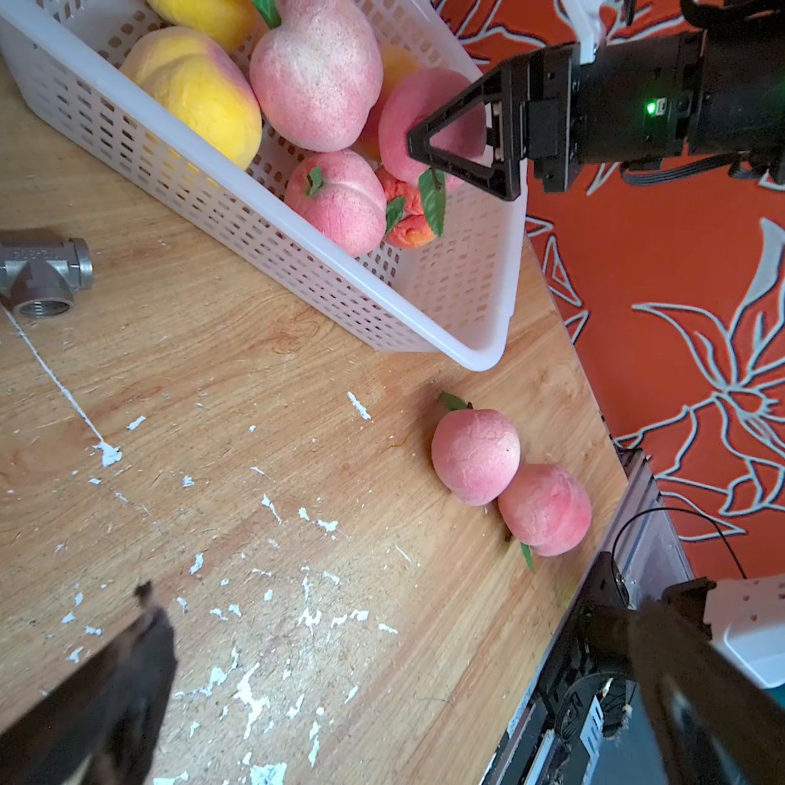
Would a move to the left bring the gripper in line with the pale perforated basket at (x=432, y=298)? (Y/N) N.
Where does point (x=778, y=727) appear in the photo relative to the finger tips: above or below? Below.
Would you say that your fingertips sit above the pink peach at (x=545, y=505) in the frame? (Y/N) N.
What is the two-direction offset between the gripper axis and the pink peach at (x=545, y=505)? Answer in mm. 139 millimeters to the right, 180 millimeters down.
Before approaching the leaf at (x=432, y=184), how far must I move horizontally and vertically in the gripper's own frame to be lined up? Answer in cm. 3.2 centimeters to the right, 6.2 centimeters up.
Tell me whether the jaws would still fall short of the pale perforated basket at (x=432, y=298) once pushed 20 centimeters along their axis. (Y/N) Y.
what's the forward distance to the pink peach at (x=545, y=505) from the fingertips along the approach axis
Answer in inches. 9.3 inches.
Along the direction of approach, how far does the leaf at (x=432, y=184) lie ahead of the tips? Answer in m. 0.284 meters.
